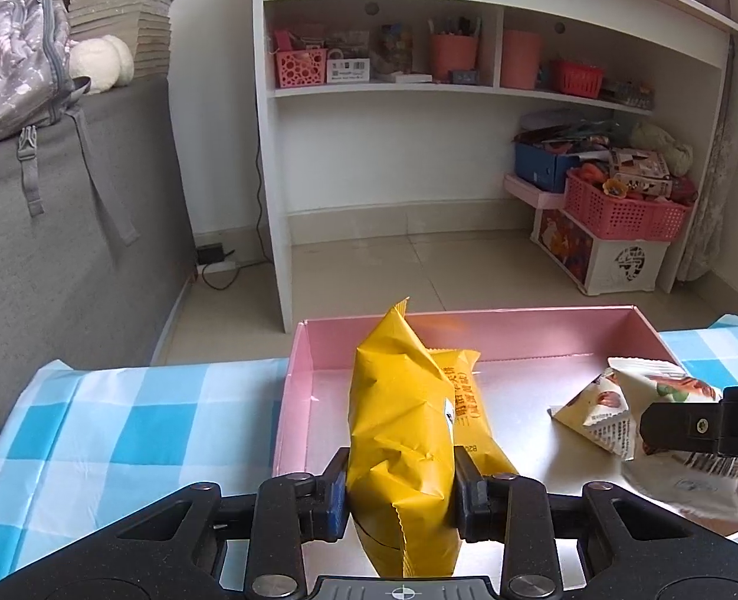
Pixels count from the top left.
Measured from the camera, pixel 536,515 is 7.4cm away.
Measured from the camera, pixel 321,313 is 94.6cm away.
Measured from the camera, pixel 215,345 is 84.8cm away.
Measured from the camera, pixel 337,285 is 103.9cm away.
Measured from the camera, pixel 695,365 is 30.3cm away.
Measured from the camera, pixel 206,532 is 7.4cm away.
